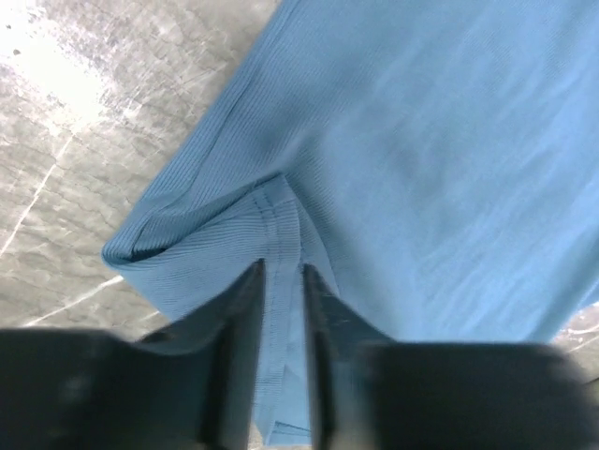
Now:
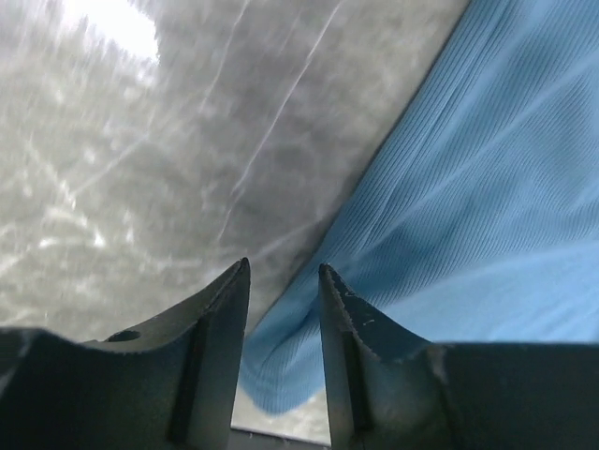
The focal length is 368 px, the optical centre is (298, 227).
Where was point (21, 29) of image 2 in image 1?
out of view
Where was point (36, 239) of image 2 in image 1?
out of view
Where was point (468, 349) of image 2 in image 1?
on the gripper
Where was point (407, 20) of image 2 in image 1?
[112, 177]
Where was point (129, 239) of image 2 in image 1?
out of view
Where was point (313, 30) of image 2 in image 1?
[36, 178]
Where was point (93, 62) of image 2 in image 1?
out of view
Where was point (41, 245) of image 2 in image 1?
out of view
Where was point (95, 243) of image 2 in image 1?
out of view
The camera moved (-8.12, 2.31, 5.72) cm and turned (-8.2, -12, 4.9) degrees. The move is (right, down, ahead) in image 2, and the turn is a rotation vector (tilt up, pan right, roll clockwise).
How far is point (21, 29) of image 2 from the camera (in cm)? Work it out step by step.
Match in image 1: out of view, so can't triangulate
Depth ≈ 9.7 cm
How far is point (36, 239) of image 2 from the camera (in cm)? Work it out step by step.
Match in image 1: out of view, so can't triangulate
Depth ≈ 13.9 cm
